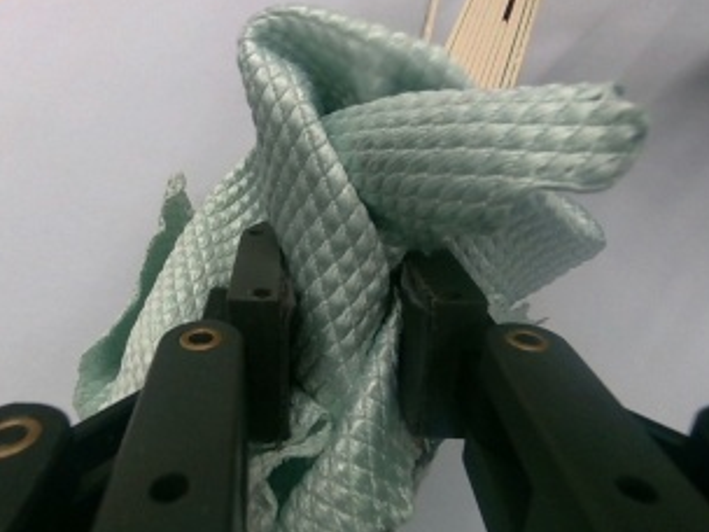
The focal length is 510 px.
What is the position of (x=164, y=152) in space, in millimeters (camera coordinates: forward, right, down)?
(250, -97, -58)

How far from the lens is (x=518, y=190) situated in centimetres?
8.6

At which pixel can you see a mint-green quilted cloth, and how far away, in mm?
(416, 141), 89 mm

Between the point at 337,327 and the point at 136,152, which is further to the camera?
the point at 136,152

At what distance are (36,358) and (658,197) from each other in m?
0.285

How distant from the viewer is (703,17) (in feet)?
1.047

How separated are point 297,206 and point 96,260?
0.162m

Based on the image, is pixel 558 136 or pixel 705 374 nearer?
pixel 558 136

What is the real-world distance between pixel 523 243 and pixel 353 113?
0.042 m

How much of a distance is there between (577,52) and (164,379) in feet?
1.012

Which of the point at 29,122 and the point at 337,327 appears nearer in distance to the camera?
the point at 337,327

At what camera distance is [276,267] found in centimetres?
9.1

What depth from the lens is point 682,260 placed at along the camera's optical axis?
0.762 ft

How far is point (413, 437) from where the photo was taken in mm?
91

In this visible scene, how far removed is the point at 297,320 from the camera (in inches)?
3.79

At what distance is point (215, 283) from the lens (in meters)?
0.110

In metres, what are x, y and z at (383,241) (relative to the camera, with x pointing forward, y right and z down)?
(0.097, 0.005, -0.005)

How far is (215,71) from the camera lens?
0.281 metres
